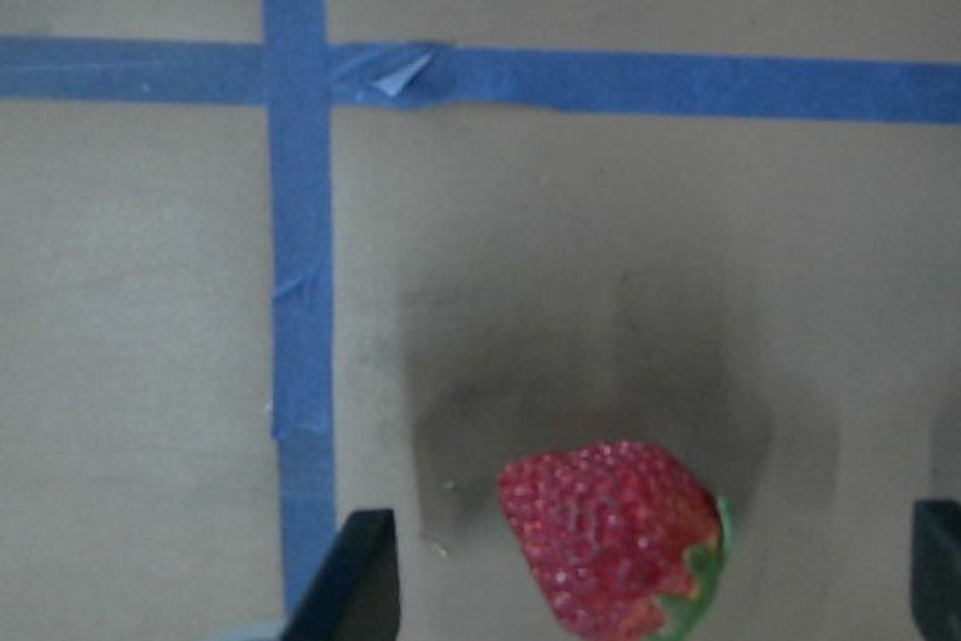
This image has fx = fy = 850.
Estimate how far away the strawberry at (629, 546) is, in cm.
13.9
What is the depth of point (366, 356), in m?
0.147
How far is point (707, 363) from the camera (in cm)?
14.9
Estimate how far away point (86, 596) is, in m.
0.156
